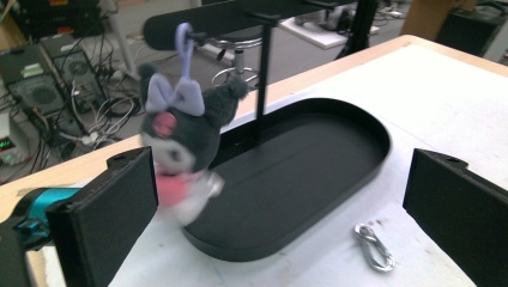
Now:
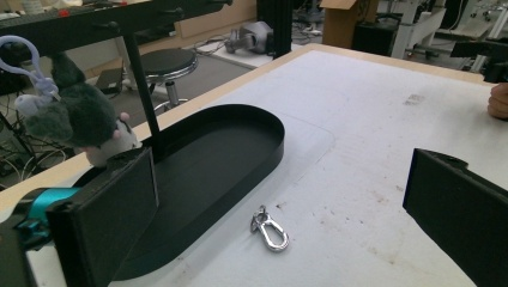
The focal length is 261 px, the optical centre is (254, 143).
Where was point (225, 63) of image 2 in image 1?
[292, 36]
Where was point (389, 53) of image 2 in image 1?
[483, 51]
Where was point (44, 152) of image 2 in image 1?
[116, 98]
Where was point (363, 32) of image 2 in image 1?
[457, 23]
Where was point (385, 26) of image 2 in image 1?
[486, 19]
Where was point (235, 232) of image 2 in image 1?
[335, 239]
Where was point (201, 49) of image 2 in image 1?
hidden
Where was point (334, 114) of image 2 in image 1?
[440, 128]
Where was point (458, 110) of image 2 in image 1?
out of view
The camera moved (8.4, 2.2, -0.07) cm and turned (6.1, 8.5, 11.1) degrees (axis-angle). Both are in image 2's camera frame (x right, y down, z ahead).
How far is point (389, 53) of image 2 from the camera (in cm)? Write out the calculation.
Same point in image 1: (483, 51)
Lens distortion: small
Corrected for the turn = (483, 51) rotated by (-6.1, -8.5, -11.1) degrees = (400, 56)
Shift in x = 400 − 389 = 11 px
Pixels from centre = 400 − 254 = 146 px
Depth = (focal length × move right − pixels from centre × move ahead) ÷ shift = (261 × 8.4 − 146 × (-0.07)) ÷ 11 = (2192.4 − (-10.22)) ÷ 11 = 2202.62 ÷ 11 = 200.2 cm
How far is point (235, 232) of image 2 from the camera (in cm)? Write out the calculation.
Same point in image 1: (335, 239)
Lens distortion: small
Corrected for the turn = (335, 239) rotated by (-6.1, -8.5, -11.1) degrees = (316, 253)
Shift in x = 316 − 235 = 81 px
Pixels from centre = 316 − 254 = 62 px
Depth = (focal length × move right − pixels from centre × move ahead) ÷ shift = (261 × 8.4 − 62 × (-0.07)) ÷ 81 = (2192.4 − (-4.34)) ÷ 81 = 2196.74 ÷ 81 = 27.1 cm
